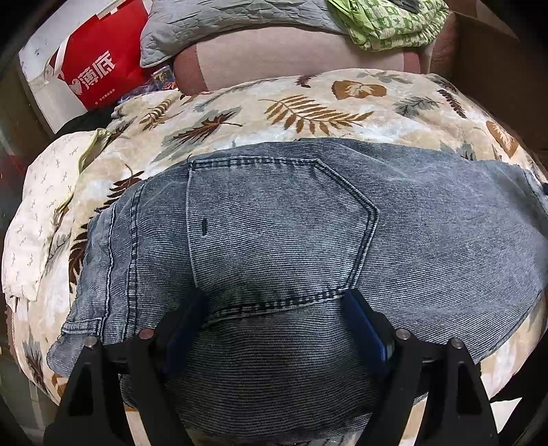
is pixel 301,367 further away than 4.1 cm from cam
yes
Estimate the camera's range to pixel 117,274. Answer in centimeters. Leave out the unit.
11.5
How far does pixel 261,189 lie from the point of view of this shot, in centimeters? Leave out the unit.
13.6
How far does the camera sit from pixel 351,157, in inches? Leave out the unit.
6.1
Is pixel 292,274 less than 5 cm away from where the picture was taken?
no
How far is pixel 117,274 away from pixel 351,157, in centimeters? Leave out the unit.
19.8
